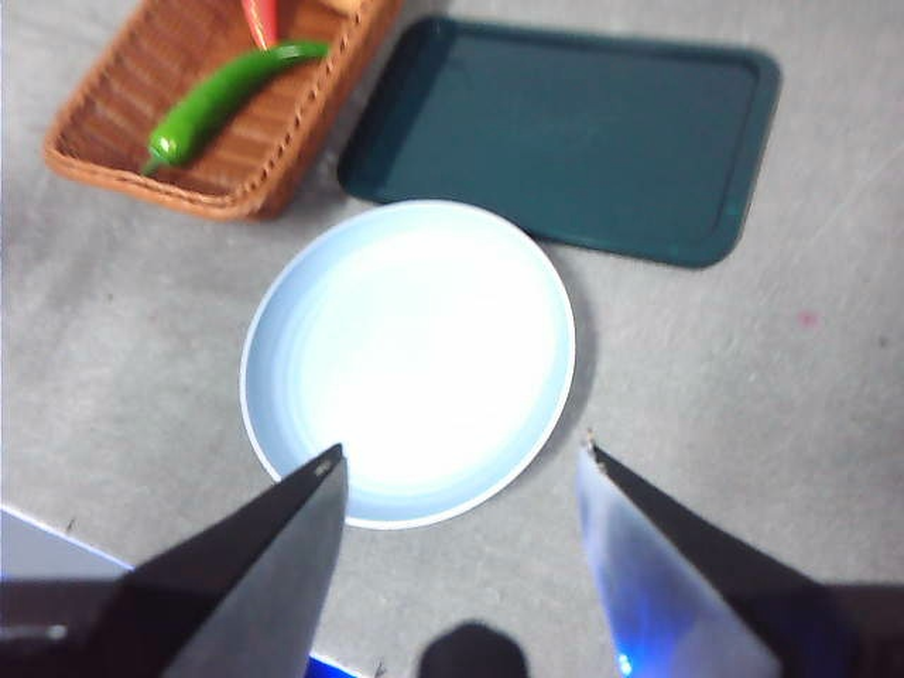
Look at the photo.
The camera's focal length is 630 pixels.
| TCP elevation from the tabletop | 22.6 centimetres. |
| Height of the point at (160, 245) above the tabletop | 0.0 centimetres. |
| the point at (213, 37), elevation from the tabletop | 1.6 centimetres. |
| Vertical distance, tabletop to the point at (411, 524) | 1.7 centimetres. |
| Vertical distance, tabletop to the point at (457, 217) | 1.9 centimetres. |
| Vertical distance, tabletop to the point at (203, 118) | 3.6 centimetres. |
